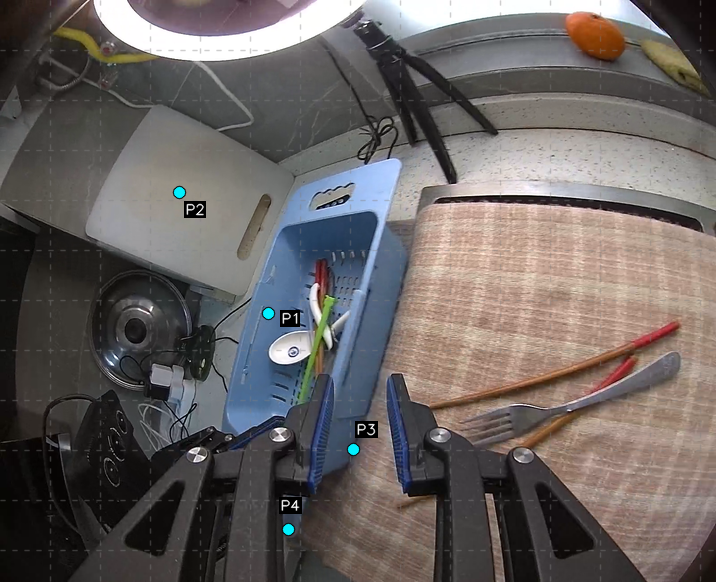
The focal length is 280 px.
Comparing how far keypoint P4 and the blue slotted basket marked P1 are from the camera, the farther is the blue slotted basket marked P1.
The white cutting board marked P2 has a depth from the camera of 37.7 cm.
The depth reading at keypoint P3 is 24.4 cm.
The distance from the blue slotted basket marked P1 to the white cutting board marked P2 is 29.4 cm.
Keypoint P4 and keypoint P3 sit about 10.5 cm from each other.
